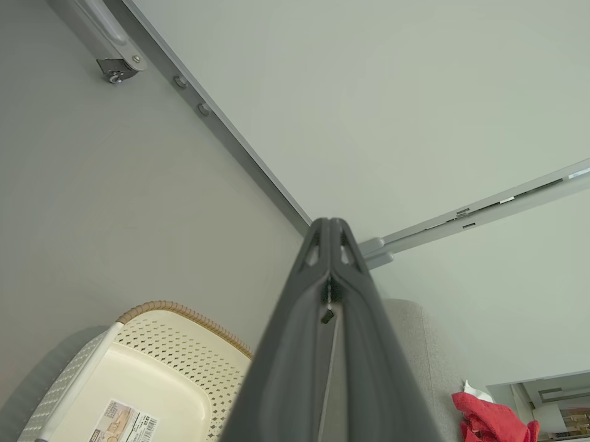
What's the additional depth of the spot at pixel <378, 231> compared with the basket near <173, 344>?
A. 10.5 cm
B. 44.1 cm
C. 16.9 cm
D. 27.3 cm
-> B. 44.1 cm
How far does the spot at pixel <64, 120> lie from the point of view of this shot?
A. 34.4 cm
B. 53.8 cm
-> B. 53.8 cm
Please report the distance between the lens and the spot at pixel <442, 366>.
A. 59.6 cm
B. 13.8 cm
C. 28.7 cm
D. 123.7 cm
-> A. 59.6 cm
